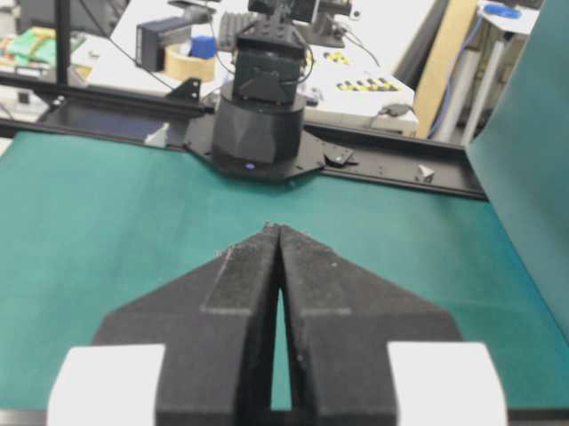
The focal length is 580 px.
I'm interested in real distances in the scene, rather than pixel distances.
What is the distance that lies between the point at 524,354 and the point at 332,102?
0.68m

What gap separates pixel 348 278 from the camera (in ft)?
0.33

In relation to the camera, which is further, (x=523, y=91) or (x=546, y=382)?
(x=523, y=91)

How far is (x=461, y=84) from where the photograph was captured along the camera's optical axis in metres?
2.71

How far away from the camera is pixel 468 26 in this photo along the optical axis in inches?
102.08

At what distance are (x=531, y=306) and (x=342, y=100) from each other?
2.055ft

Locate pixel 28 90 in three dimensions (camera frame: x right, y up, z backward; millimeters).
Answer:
(-407, 211, -932)

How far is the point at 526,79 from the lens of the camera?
74.4cm

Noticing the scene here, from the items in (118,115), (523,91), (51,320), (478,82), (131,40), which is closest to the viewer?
(51,320)

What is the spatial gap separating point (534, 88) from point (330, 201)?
29.3cm

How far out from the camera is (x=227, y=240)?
657 millimetres

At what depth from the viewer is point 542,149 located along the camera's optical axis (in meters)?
0.70

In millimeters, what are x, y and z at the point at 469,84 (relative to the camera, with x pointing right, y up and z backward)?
(892, 646, -2726)

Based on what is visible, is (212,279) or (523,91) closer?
(212,279)

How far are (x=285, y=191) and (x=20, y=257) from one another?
1.137 feet

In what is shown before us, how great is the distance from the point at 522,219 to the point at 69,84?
717mm

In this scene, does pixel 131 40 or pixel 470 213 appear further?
pixel 131 40

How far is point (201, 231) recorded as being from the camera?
26.12 inches

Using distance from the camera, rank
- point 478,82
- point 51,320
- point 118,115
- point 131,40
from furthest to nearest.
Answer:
point 478,82
point 131,40
point 118,115
point 51,320

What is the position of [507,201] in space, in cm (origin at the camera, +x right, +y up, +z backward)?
(29.9, 2.6, -76.3)

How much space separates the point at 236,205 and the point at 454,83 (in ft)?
7.49

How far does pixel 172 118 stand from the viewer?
921 millimetres

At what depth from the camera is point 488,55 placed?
8.716 feet
